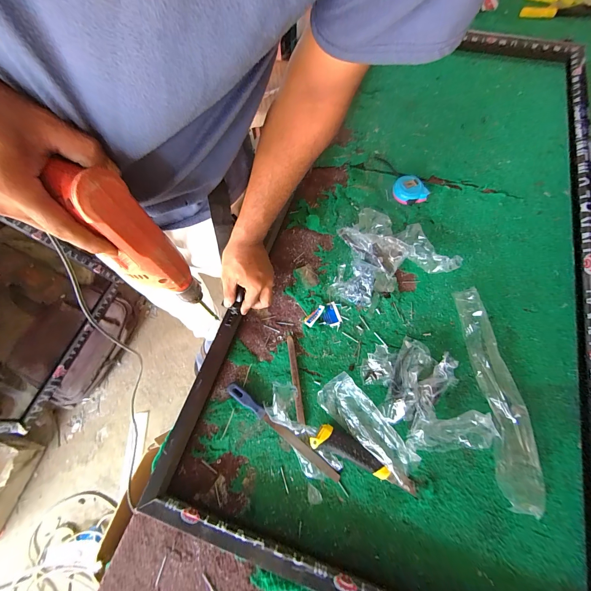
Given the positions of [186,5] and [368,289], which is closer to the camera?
[186,5]

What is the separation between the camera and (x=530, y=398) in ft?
1.567

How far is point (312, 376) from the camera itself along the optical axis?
1.667 ft

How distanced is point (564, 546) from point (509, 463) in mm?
120

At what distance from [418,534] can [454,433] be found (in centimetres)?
15.9

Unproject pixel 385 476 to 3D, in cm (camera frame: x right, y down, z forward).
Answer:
(14.0, 28.4, 43.1)

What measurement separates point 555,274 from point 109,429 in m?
1.489

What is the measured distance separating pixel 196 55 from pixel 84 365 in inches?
50.50

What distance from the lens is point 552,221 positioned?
0.607 meters

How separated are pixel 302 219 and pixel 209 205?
0.846 feet

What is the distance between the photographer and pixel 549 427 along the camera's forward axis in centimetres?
46.7

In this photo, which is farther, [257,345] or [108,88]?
[257,345]

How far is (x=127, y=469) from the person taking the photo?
1040 millimetres

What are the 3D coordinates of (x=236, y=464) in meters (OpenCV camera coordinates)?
(-0.098, 0.280, 0.457)

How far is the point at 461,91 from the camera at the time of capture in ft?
2.574

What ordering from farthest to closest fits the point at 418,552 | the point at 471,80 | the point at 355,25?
the point at 471,80
the point at 418,552
the point at 355,25

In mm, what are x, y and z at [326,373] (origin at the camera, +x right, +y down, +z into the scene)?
(57, 143, 507)

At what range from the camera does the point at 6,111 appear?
202 millimetres

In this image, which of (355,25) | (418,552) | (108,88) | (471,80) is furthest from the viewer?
(471,80)

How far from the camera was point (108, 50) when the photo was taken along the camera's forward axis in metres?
0.171

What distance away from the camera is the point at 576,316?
51.5 centimetres

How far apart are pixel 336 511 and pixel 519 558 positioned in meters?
0.268

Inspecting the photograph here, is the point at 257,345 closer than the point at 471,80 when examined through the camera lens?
Yes
